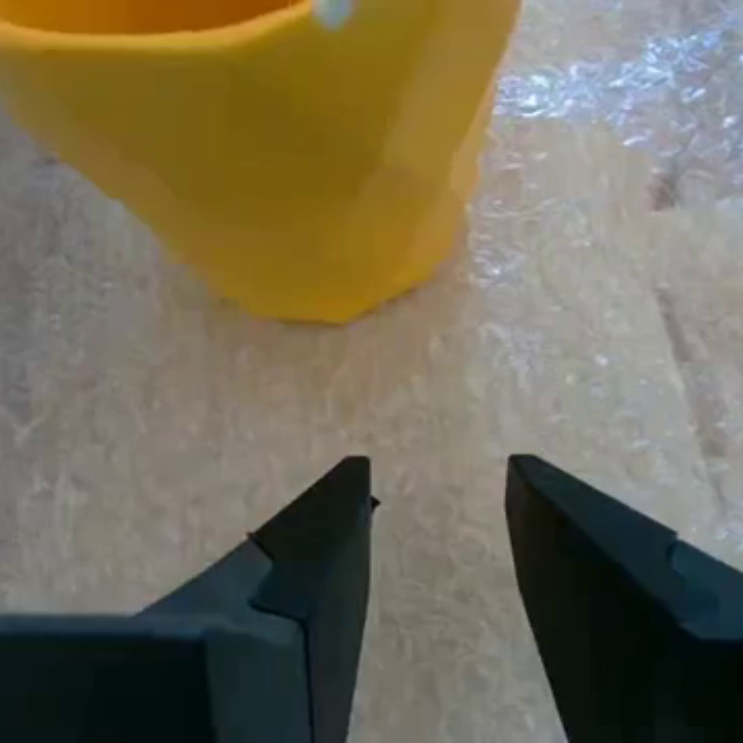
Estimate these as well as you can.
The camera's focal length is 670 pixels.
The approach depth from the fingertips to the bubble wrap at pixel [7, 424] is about 5.3 cm.
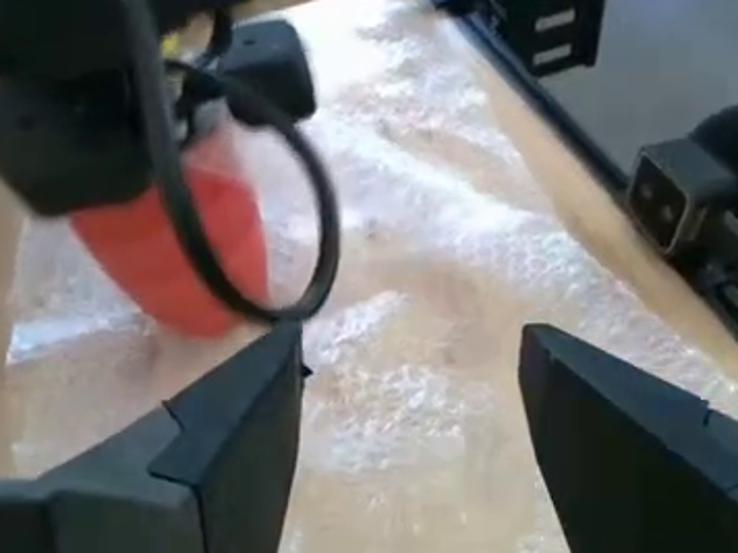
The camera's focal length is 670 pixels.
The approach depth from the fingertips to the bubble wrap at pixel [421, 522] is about 13.1 cm.
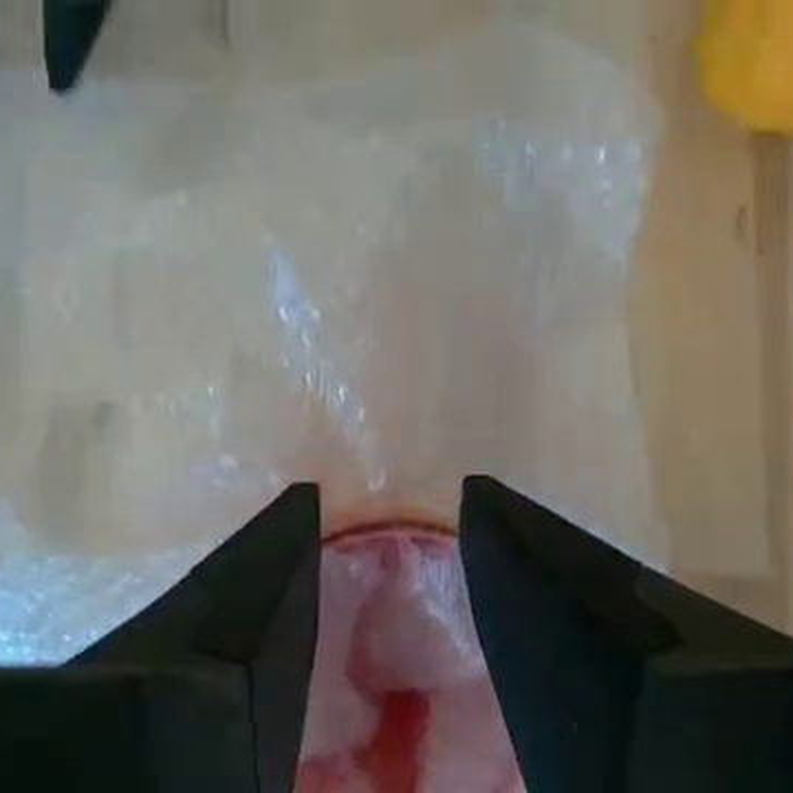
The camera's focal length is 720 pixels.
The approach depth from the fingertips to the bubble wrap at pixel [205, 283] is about 19.3 cm.
